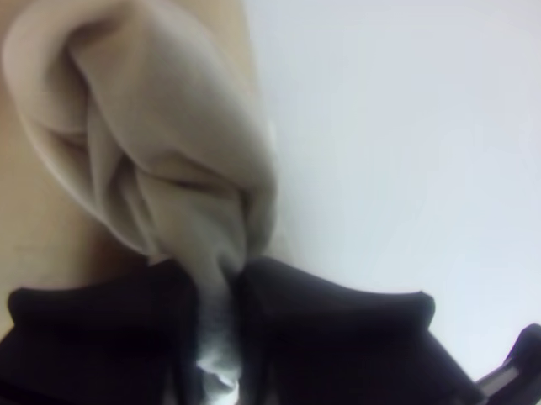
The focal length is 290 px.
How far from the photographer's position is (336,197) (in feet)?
1.75

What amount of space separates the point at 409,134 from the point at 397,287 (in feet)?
0.98

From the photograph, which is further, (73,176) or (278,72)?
(278,72)

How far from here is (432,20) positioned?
395 millimetres

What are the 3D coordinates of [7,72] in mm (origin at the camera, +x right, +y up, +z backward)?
(-94, 46, -63)

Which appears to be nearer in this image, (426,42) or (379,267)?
(426,42)

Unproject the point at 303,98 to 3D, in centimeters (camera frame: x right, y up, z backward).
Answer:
(6.4, 18.8, -50.5)

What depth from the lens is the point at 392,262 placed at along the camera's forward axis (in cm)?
52.6

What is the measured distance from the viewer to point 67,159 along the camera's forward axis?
0.09m

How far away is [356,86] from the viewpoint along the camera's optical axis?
1.554ft

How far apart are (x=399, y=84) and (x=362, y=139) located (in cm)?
12.5

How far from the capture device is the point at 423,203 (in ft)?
1.60

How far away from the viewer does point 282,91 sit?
511 millimetres

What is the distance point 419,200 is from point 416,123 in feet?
0.45

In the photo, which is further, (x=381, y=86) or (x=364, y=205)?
(x=364, y=205)

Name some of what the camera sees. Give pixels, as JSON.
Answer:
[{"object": "bunched shirt", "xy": [181, 127]}]

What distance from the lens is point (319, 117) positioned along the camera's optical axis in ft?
1.66

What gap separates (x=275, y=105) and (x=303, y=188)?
16.5cm
